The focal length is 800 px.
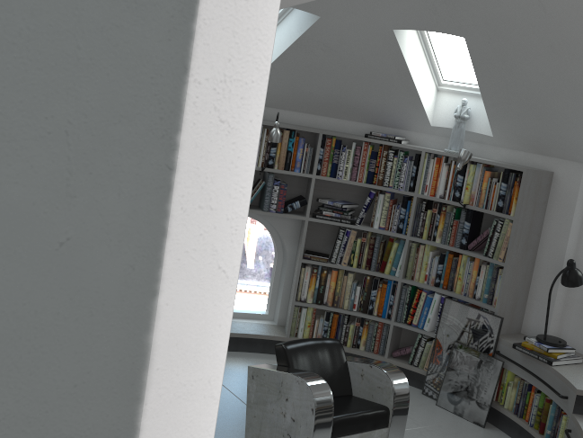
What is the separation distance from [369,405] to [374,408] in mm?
76

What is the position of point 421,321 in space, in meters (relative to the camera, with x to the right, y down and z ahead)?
(1.13, 0.89, 6.86)

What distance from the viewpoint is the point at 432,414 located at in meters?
6.36

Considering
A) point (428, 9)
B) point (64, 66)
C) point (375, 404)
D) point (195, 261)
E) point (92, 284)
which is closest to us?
point (64, 66)

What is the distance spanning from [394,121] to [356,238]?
3.62 feet

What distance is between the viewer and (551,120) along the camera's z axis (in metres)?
5.86

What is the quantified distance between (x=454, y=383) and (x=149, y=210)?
18.0 feet

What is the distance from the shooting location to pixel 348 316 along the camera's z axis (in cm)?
726

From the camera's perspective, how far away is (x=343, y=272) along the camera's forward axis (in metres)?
7.09

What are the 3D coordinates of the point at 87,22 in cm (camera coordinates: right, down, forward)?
(-32, -31, 128)

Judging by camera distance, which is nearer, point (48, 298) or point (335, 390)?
point (48, 298)

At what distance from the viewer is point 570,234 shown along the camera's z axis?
619cm

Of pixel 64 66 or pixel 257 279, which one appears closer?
pixel 64 66

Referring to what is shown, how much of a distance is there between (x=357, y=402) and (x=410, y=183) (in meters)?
2.30

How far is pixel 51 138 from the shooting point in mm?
1293

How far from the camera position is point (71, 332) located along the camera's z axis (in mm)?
1381

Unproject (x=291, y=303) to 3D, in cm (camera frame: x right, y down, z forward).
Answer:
(0, 76, 717)

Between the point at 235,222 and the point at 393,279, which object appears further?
the point at 393,279

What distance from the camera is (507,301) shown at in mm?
6365

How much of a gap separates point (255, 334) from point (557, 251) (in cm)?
271

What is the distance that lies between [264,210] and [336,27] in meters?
1.76

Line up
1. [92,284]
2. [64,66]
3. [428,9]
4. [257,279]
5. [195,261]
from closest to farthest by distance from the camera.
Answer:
[64,66] → [92,284] → [195,261] → [428,9] → [257,279]

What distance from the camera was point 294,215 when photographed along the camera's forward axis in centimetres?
702
